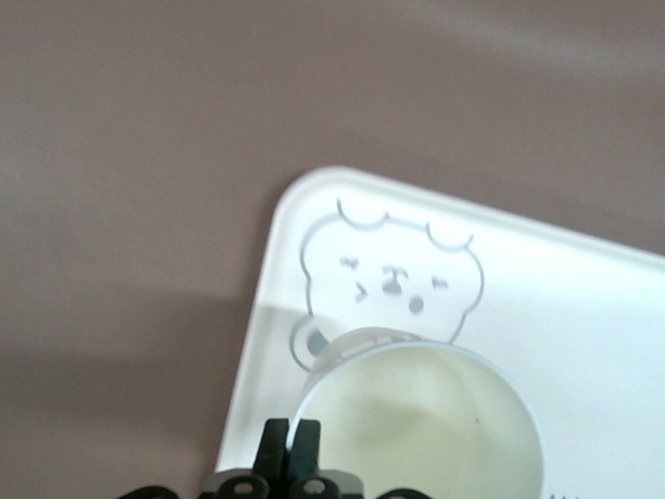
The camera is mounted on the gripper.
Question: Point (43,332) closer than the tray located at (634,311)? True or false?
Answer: True

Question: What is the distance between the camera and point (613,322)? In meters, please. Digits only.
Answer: 0.293

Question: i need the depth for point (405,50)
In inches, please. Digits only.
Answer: 10.7

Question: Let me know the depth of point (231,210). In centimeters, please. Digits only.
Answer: 25.0

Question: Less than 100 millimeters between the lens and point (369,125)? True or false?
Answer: False

